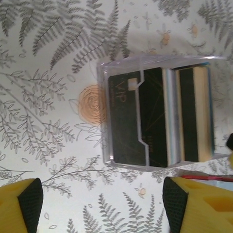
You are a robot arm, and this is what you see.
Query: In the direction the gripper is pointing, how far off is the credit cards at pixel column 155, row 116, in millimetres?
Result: Close to 78 millimetres.
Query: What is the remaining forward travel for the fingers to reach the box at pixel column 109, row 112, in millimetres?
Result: That'd be 106 millimetres.
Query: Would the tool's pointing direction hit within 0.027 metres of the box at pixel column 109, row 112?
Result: Yes.
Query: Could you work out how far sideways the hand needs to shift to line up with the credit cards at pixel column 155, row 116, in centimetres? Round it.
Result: About 5 centimetres to the right.
